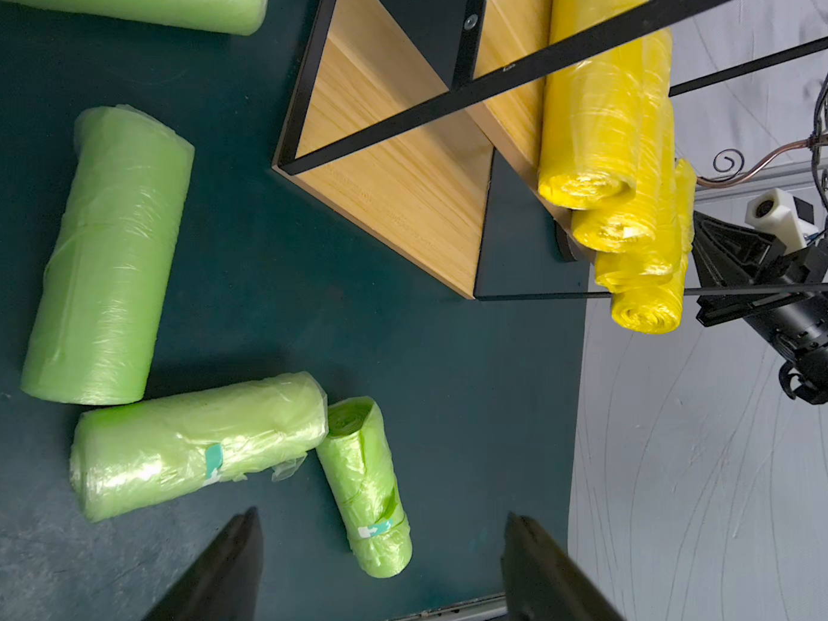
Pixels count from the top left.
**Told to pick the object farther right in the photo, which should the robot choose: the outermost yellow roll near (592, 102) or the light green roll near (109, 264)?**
the outermost yellow roll

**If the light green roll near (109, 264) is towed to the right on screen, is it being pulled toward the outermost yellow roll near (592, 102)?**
yes

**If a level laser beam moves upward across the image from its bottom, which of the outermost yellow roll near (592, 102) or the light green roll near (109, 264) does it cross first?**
the light green roll

